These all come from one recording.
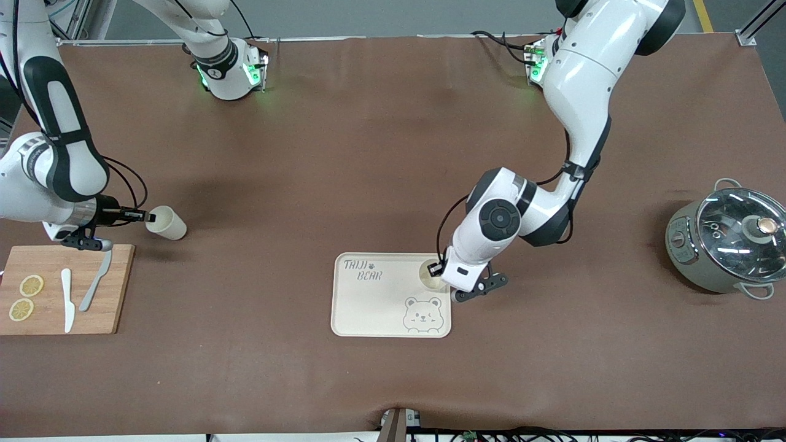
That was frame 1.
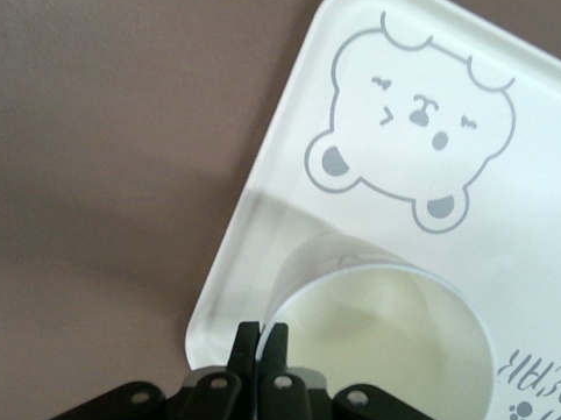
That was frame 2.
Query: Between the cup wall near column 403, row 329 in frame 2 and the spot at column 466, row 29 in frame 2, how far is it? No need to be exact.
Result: 15cm
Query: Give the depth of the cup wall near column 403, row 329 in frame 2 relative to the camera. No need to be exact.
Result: 20cm
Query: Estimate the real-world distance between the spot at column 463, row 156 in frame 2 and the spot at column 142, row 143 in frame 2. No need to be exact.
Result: 16cm
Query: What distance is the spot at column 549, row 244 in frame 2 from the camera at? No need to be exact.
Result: 25cm
